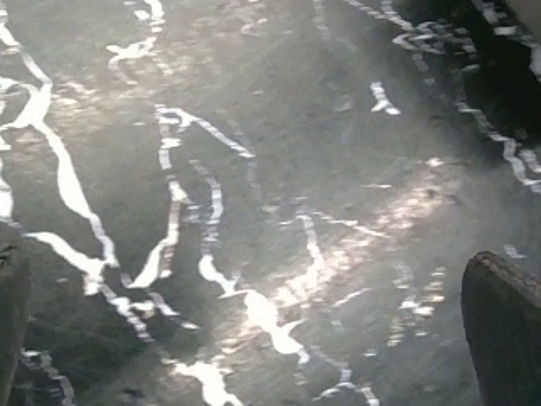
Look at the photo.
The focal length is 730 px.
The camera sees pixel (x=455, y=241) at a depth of 12.3 inches.
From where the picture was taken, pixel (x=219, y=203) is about 11.3 inches away.
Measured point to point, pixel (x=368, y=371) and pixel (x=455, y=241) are 2.6 inches apart.
